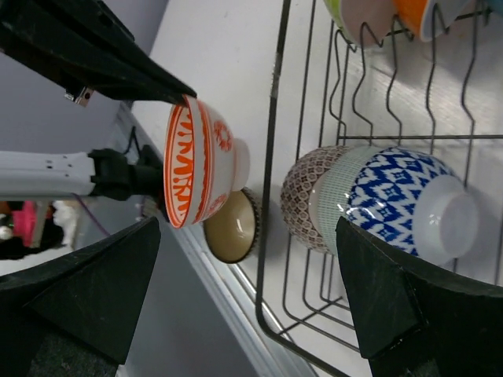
By how much should the gripper move forward to bring its tips level with the rack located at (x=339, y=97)?
0.250 m.
Can you confirm the jaws are lined up with the brown patterned bowl located at (x=299, y=184) to within 0.046 m? Reply YES or NO.
NO.
How far in front of the tool tip does the brown patterned bowl located at (x=299, y=184) sit along the approach axis, ignoring sideways offset?
0.108 m.
